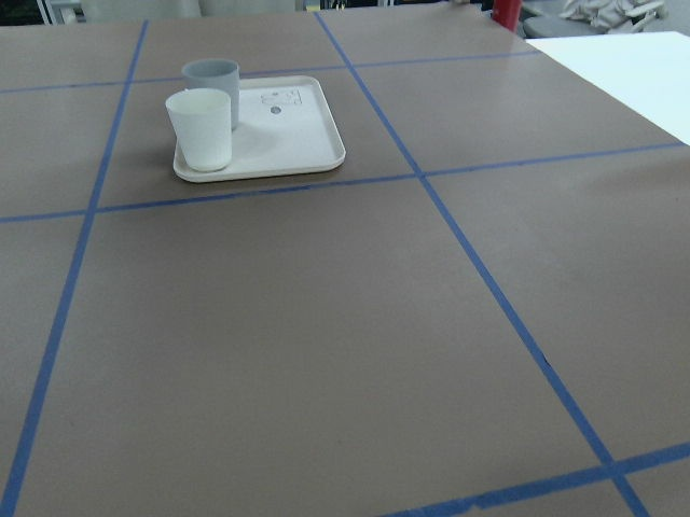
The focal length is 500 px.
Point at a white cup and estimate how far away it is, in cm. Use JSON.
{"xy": [199, 112], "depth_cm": 62.6}
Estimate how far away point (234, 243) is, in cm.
52.7
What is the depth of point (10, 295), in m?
0.47
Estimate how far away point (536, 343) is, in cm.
42.5
